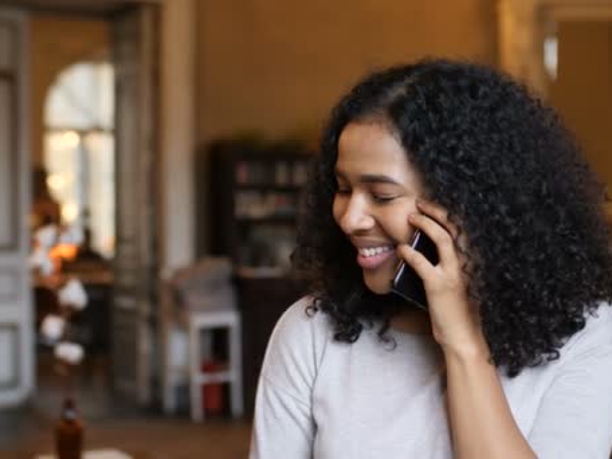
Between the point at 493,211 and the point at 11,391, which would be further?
the point at 11,391

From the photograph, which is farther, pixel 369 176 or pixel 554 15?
pixel 554 15

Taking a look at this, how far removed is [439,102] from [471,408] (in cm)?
42

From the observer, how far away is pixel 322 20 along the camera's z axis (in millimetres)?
9905

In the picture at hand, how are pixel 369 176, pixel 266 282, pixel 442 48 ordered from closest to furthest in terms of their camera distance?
pixel 369 176 → pixel 266 282 → pixel 442 48

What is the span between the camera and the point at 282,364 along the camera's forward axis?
1.57 metres

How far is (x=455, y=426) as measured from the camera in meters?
1.44

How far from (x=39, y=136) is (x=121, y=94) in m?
7.77

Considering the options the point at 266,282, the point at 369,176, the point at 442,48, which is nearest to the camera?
the point at 369,176

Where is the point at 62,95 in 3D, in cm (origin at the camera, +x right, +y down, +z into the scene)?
(-393, -216, 1731)

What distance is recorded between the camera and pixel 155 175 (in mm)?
9242

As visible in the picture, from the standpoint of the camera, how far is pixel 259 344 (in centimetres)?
866

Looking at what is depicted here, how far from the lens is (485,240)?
1.47 meters

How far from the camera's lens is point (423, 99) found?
4.90 ft

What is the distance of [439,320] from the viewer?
4.72 ft

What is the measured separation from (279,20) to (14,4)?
232 centimetres

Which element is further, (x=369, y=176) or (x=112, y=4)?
(x=112, y=4)

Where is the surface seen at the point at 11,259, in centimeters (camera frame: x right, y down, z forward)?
(-252, 26, 916)

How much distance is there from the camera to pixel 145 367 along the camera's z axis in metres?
9.18

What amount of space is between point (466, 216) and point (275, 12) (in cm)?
846

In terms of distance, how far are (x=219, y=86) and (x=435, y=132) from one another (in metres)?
8.07

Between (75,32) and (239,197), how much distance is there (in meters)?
8.56

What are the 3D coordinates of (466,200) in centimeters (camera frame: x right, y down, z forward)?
(22, -4, 148)
